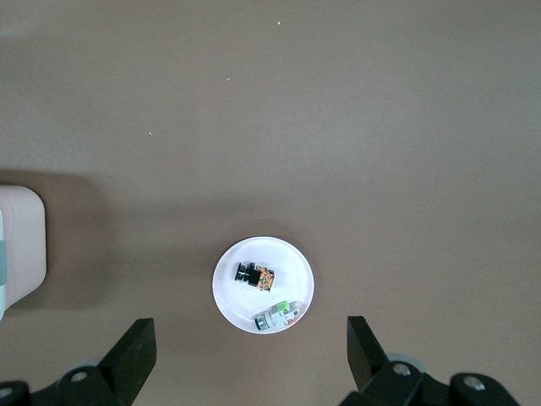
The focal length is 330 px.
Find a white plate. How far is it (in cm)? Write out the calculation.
Location: (239, 300)
Edges: (212, 285), (313, 285)
Apparent size = 313 − 212 = 101 px
True size ≈ 18.4 cm
Depth = focal length × true size ÷ apparent size = 330 × 18.4 ÷ 101 = 60.1 cm
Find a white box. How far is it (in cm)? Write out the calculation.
Location: (23, 255)
Edges: (23, 187), (23, 296)
Apparent size = 296 − 187 = 109 px
True size ≈ 18.2 cm
Depth = focal length × true size ÷ apparent size = 330 × 18.2 ÷ 109 = 55.1 cm
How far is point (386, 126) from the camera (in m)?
0.579
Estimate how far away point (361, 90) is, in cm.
57.1
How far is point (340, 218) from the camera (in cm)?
59.8
